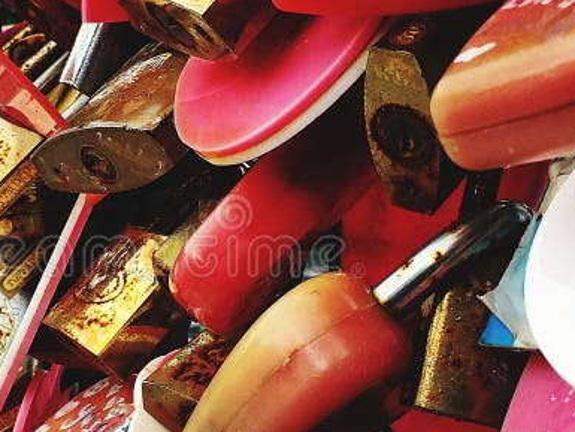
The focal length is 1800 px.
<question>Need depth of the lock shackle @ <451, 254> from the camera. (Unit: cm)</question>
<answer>29.4</answer>
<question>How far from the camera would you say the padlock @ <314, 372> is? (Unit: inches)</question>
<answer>11.2</answer>
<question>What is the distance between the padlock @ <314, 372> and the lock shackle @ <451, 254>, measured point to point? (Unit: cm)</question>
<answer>3.1</answer>
